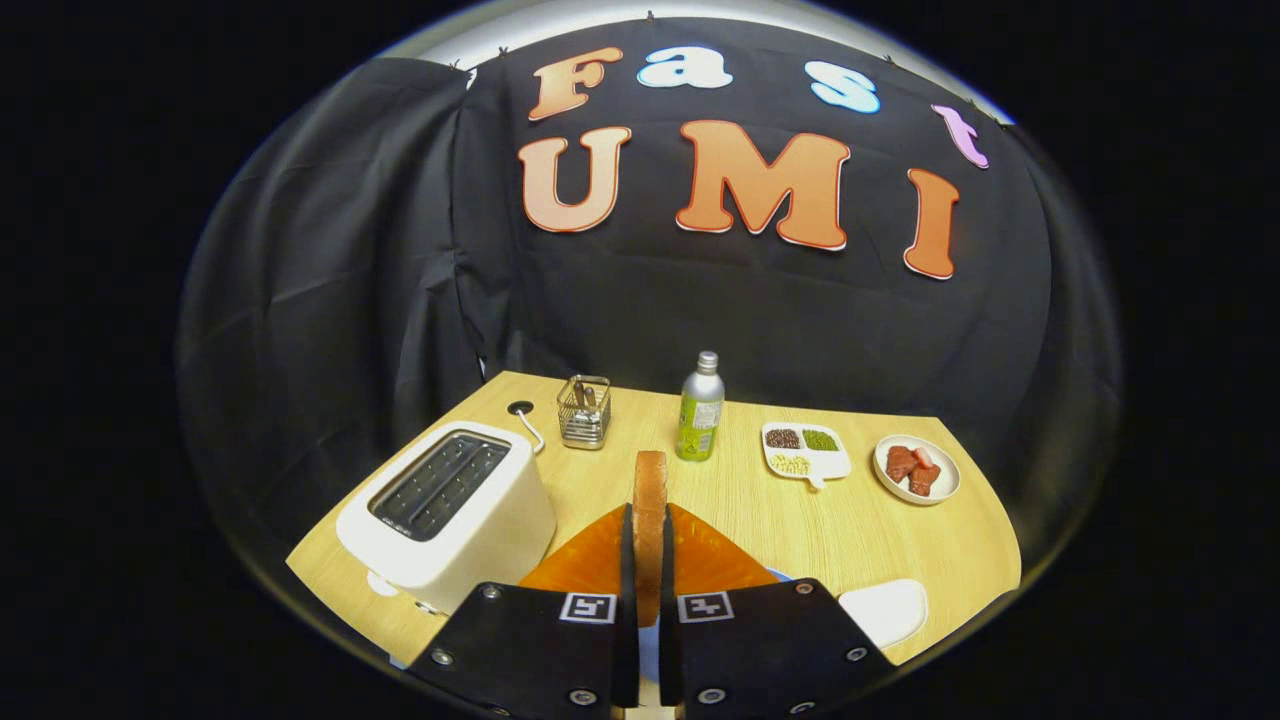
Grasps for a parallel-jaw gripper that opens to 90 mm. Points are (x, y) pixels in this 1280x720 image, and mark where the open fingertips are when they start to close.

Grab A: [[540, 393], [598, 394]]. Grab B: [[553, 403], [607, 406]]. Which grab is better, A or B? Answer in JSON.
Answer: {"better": "B", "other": "slips"}

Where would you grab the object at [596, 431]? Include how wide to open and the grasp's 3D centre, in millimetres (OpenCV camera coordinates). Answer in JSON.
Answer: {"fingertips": [[555, 402], [610, 402]], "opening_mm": 90, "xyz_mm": [-105, 53, 520]}

